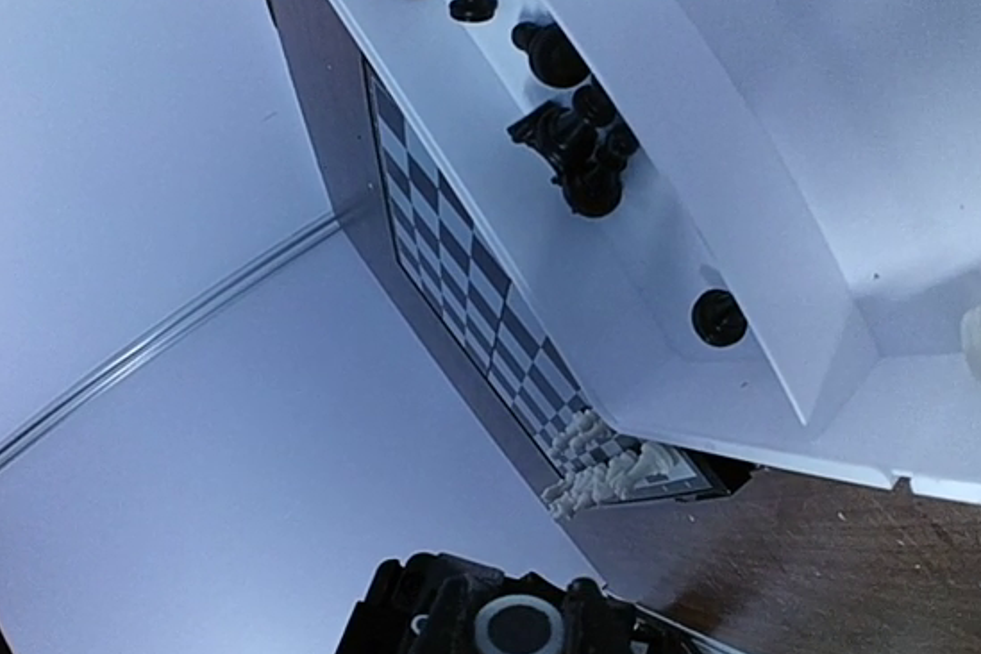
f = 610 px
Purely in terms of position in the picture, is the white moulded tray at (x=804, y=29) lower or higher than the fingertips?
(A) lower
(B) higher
(B) higher
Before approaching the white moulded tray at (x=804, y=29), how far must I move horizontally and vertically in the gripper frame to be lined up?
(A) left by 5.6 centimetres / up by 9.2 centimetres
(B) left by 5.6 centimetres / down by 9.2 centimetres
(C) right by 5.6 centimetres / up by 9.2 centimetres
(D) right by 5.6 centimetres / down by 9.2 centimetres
(C) right by 5.6 centimetres / up by 9.2 centimetres
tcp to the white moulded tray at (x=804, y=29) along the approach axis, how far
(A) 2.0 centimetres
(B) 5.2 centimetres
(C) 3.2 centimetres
(B) 5.2 centimetres
